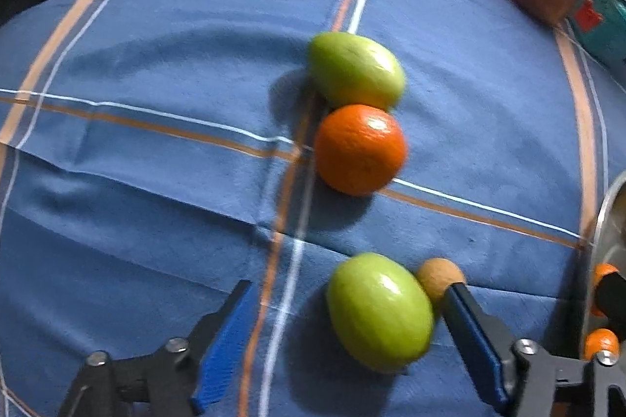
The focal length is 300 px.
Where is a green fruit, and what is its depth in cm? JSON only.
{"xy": [379, 312], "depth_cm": 10.0}
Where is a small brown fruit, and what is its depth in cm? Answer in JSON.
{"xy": [439, 278], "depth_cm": 12.3}
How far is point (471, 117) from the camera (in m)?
0.165
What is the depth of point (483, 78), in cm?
17.3
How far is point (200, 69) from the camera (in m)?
0.138
